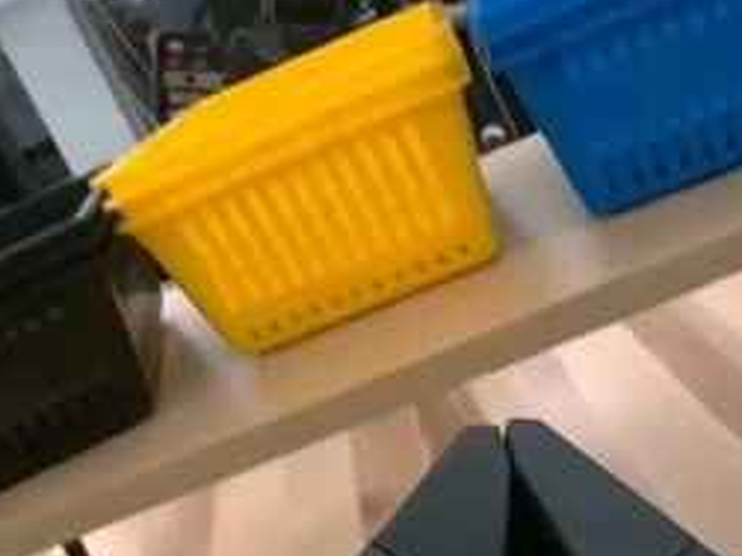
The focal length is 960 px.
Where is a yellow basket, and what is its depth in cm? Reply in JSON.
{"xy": [300, 196], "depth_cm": 28.2}
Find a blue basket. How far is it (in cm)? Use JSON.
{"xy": [681, 31], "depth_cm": 25.7}
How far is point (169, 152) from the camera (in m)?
0.27
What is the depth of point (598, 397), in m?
0.49
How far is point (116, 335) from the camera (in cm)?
28.4
